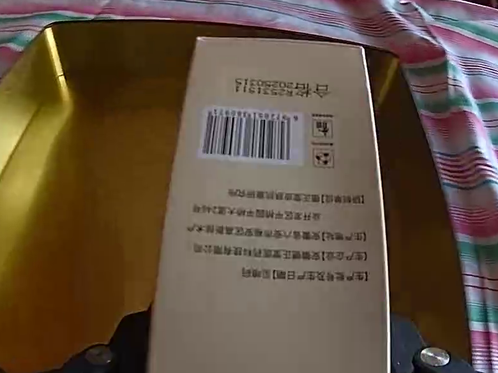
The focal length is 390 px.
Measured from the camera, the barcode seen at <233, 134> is 9 cm away.
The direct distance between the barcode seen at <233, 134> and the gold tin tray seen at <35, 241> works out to 18 cm.
